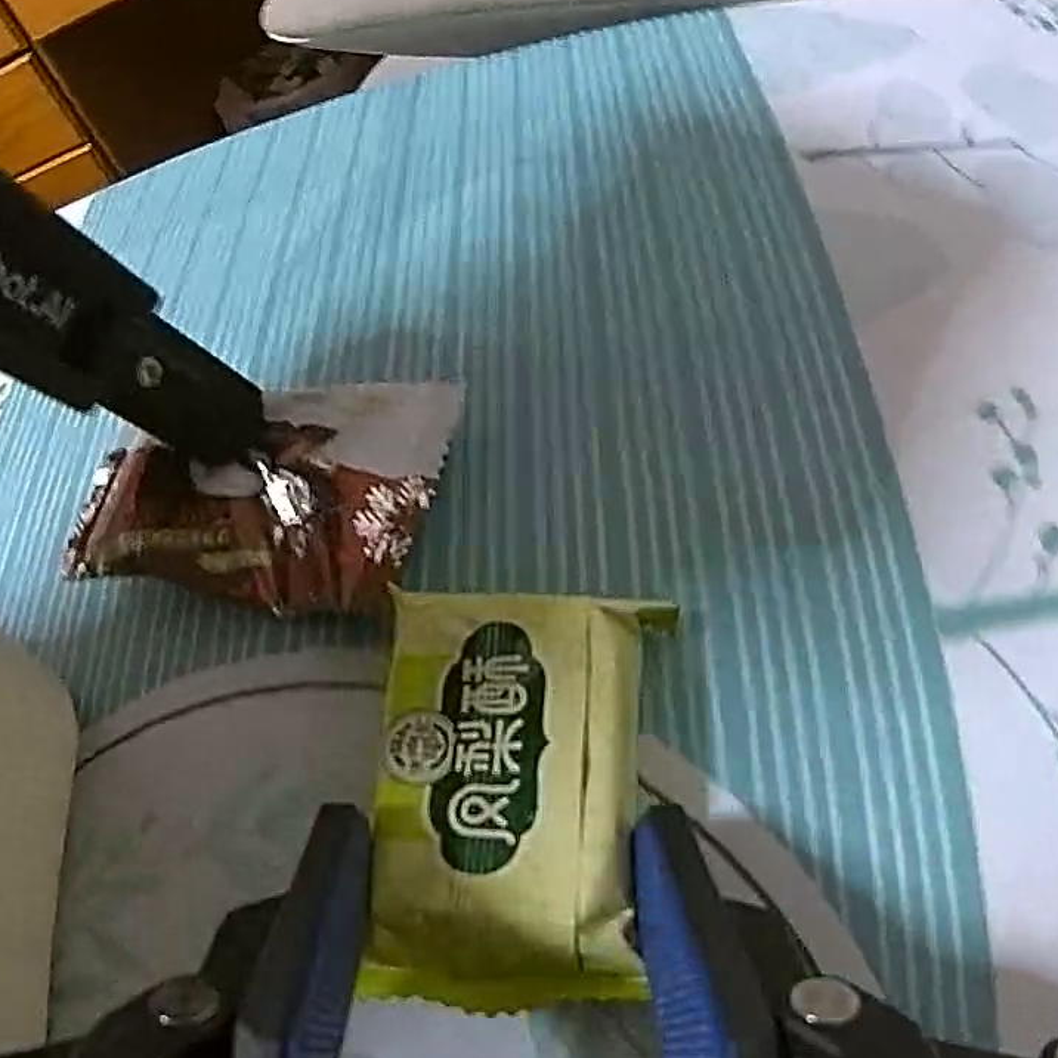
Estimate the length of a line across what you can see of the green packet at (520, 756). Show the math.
True span ≈ 6.1 cm
Edges: (500, 1011), (533, 595)
Span in the image = sqrt((533 - 500)^2 + (1011 - 595)^2) = 417 px
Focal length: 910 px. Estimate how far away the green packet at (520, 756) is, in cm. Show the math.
Distance from the camera = focal length * true span / span in the image = 910 * 6.1 / 417 = 13.3 cm
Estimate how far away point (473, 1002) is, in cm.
11.6
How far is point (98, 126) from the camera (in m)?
0.937
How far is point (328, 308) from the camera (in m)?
0.212
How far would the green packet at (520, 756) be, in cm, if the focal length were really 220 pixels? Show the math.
Distance from the camera = focal length * true span / span in the image = 220 * 6.1 / 417 = 3.2 cm
